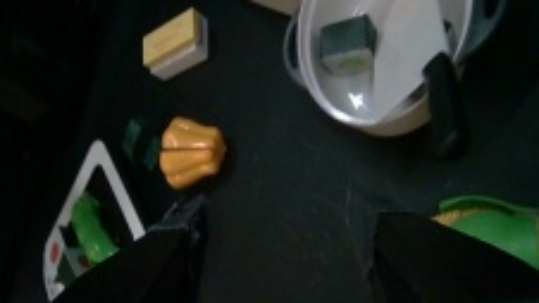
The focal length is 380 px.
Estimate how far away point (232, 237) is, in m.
0.357
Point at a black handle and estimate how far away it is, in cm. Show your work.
Position in the image: (449, 122)
Opposite edges: (440, 53), (452, 155)
Size in pixels = √((452 - 440)² + (155 - 53)²) = 103 px
Actual size ≈ 4.8 cm
Depth = focal length × actual size / size in pixels = 380 × 4.8 / 103 = 17.7 cm
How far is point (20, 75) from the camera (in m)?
0.484
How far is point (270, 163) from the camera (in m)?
0.342
